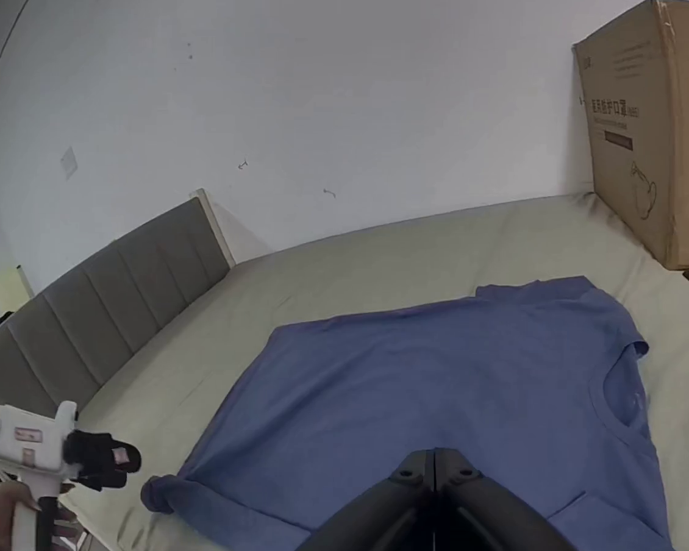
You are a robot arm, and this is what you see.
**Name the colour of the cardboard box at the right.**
brown

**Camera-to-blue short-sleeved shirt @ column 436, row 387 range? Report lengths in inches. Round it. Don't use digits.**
sixteen inches

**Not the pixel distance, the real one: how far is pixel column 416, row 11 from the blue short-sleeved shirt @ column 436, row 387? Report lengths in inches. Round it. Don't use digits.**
forty-four inches

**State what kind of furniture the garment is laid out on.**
a bed

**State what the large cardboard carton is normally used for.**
packing and carrying goods

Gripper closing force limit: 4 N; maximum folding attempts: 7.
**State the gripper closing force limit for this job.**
4 N

